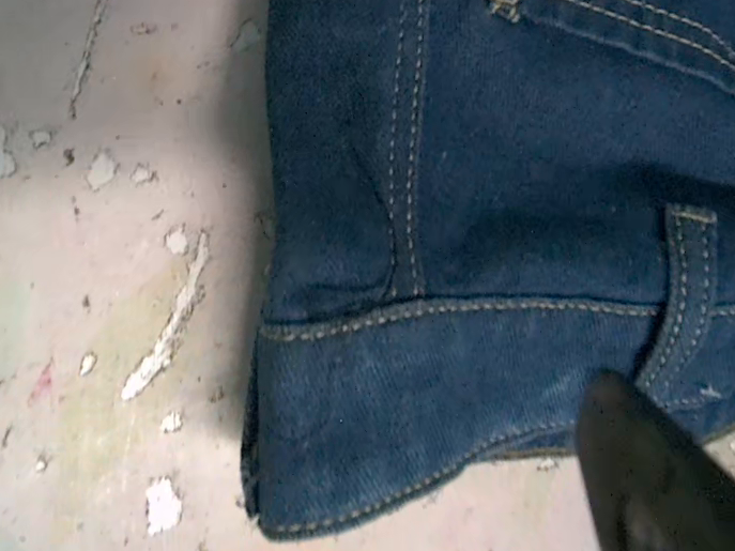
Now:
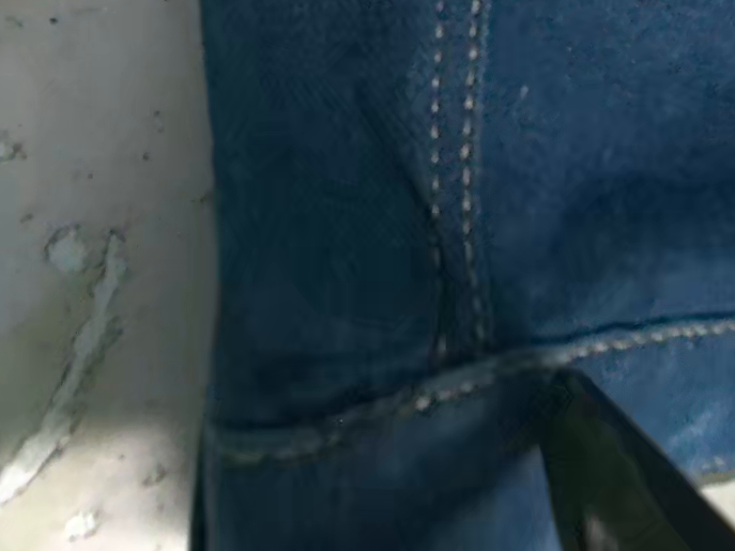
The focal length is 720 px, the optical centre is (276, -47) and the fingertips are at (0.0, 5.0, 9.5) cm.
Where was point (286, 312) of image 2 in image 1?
[308, 260]
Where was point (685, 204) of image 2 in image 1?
[540, 228]
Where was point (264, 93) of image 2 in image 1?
[299, 143]
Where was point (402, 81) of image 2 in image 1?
[374, 141]
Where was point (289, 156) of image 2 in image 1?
[312, 178]
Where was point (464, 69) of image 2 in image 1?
[408, 137]
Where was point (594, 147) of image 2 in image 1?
[488, 192]
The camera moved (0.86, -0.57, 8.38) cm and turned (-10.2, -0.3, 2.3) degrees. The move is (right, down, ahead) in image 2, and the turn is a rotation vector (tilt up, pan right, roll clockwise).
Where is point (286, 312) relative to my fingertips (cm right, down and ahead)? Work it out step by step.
Match in image 1: (308, 260)
Lens distortion: small
Without the rotation = (308, 260) rotated by (10.2, 0.3, -2.3) degrees = (319, 116)
Disparity in y = 116 − 312 = -196 px
Pixels from centre = 116 − (-47) = 163 px
Depth = (focal length × move down − pixels from centre × move ahead) / disparity = (720 × (-0.57) − 163 × 8.38) / (-196) = (-410.4 − 1365.94) / (-196) = -1776.34 / (-196) = 9.1 cm
Right of the camera ≈ 0.1 cm
Down from the camera ≈ 4.2 cm
Offset = (right, down, depth) − fingertips = (0.1, 4.2, 9.1) − (0.0, 5.0, 9.5) = (0.1, -0.8, -0.4) cm
Would the fingertips close on that exact spot? yes
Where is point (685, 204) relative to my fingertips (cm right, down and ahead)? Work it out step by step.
Match in image 1: (540, 228)
Lens distortion: small
Without the rotation = (540, 228) rotated by (10.2, 0.3, -2.3) degrees = (539, 79)
Disparity in x = 539 − 685 = -146 px
Pixels from centre = 539 − 276 = 263 px
Depth = (focal length × move right − pixels from centre × move ahead) / disparity = (720 × 0.86 − 263 × 8.38) / (-146) = (619.2 − 2203.94) / (-146) = -1584.74 / (-146) = 10.9 cm
Right of the camera ≈ 6.3 cm
Down from the camera ≈ 3.5 cm
Offset = (right, down, depth) − fingertips = (6.3, 3.5, 10.9) − (0.0, 5.0, 9.5) = (6.3, -1.5, 1.4) cm
Would the fingertips close on that exact spot? no
